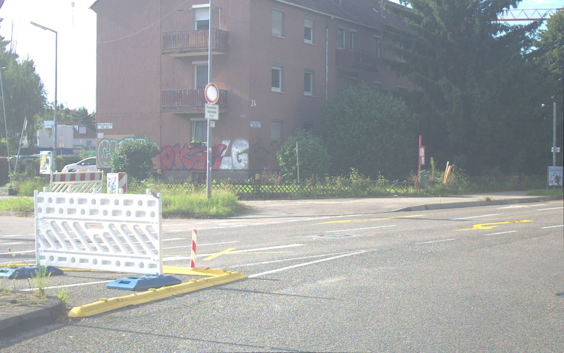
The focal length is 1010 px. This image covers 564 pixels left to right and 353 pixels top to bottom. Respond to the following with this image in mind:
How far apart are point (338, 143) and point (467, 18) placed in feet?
34.1

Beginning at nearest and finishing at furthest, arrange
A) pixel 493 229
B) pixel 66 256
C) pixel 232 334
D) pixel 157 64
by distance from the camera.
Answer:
pixel 232 334 < pixel 66 256 < pixel 493 229 < pixel 157 64

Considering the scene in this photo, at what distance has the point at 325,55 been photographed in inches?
2126

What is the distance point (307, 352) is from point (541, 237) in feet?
44.8

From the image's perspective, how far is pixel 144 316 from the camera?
951 cm

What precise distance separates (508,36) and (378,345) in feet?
153

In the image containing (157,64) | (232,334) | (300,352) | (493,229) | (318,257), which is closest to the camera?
(300,352)

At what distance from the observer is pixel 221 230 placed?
22133 mm

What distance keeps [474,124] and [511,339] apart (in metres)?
43.3

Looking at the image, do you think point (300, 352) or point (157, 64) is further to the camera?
point (157, 64)

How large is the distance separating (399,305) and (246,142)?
37.9 m

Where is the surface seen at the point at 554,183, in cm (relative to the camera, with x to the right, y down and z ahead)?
(1394, 53, 5117)

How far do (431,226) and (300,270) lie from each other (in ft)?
34.2

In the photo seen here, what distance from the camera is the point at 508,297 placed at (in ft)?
37.6

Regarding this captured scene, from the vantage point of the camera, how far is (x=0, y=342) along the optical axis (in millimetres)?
8045

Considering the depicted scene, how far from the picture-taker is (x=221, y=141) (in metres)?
49.2

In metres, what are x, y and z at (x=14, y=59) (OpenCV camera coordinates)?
(-19.11, -8.08, 72.32)

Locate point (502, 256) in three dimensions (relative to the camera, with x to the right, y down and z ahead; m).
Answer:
(3.63, 1.35, 16.45)

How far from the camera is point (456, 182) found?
41.9m

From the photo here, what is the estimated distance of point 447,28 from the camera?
53.2m

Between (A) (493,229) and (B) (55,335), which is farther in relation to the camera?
(A) (493,229)

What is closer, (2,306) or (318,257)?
(2,306)

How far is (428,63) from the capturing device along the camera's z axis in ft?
174
